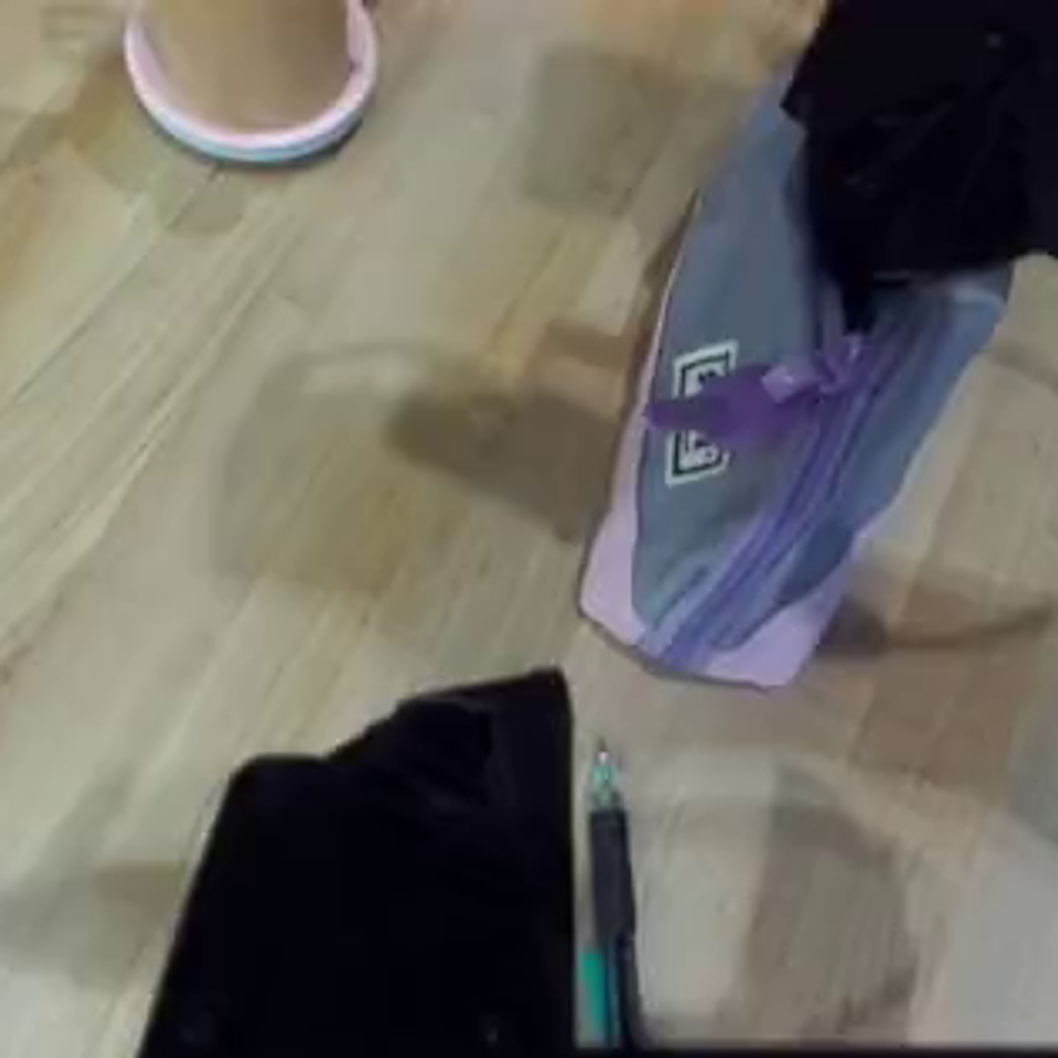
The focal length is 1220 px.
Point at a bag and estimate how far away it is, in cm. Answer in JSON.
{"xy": [774, 434], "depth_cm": 30.5}
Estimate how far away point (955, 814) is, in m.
0.37
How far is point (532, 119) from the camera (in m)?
0.42
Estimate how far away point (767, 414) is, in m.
0.30
